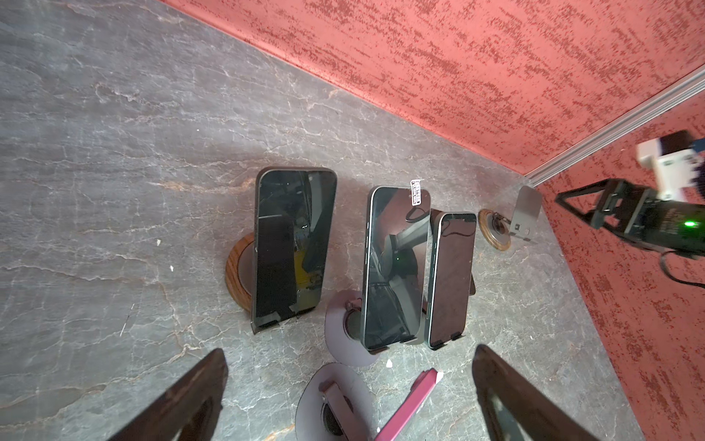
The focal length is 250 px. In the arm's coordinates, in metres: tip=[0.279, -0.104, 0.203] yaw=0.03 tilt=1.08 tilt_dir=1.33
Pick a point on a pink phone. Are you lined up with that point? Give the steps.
Pink phone: pixel (412, 405)
Going straight down, the gripper lands at: (256, 376)
Offset right in the image ~ 0.070 m
Offset up in the image ~ -0.018 m
Image right, in the arm's axes = (cos(yaw), sin(yaw)) = (cos(0.03), sin(0.03)) = (1.000, 0.030)
Image up, in the arm's axes = (-sin(yaw), cos(yaw)) = (-0.030, 1.000)
Move = offset right * image right + offset up * image up = 0.070 * (1.000, 0.030) + (-0.018) * (-0.030, 1.000) = (0.071, -0.016) m
Target = tip + move = (0.279, -0.104) + (0.071, -0.016) = (0.350, -0.120) m
Distance to move = sqrt(0.071**2 + (-0.016)**2) = 0.073 m
Lined up (within 0.02 m)? 0.073 >= 0.02, so no
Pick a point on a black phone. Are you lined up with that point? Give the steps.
Black phone: pixel (293, 244)
Going straight down, the gripper lands at: (256, 376)
Offset right in the image ~ 0.000 m
Offset up in the image ~ 0.093 m
Image right, in the arm's axes = (cos(yaw), sin(yaw)) = (cos(0.03), sin(0.03)) = (1.000, 0.030)
Image up, in the arm's axes = (-sin(yaw), cos(yaw)) = (-0.030, 1.000)
Move = offset right * image right + offset up * image up = 0.000 * (1.000, 0.030) + 0.093 * (-0.030, 1.000) = (-0.003, 0.093) m
Target = tip + move = (0.279, -0.104) + (-0.003, 0.093) = (0.276, -0.011) m
Distance to move = sqrt((-0.003)**2 + 0.093**2) = 0.093 m
Lined up (within 0.02 m)? 0.093 >= 0.02, so no
